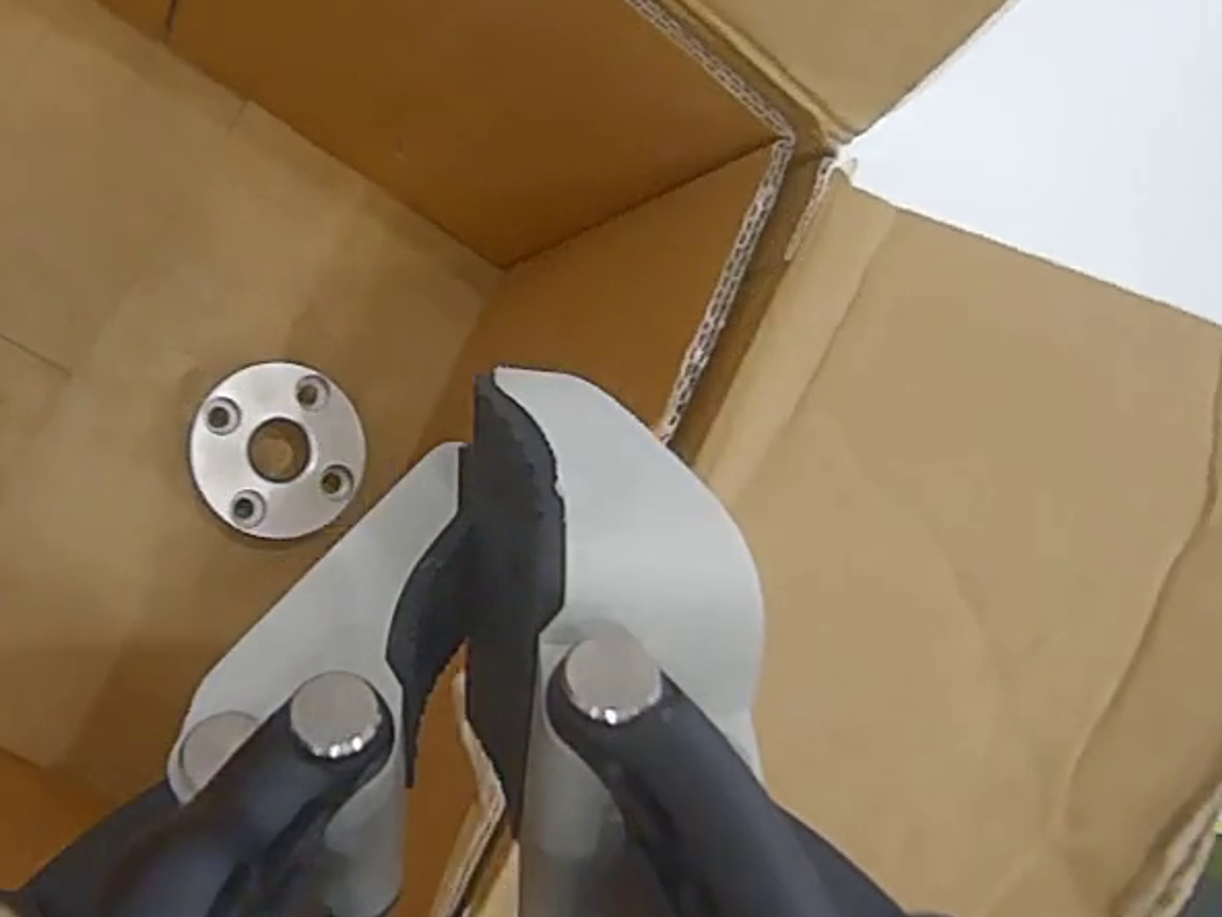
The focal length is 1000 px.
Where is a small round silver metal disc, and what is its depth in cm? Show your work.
Position in the image: (279, 443)
Endpoints: (188, 450), (364, 450)
Size in the image = 364 - 188 = 176 px
Physical size ≈ 5.7 cm
Distance = focal length × physical size / size in the image = 1000 × 5.7 / 176 = 32.4 cm
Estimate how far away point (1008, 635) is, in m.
0.206
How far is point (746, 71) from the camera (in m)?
0.225
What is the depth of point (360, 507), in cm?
34.7
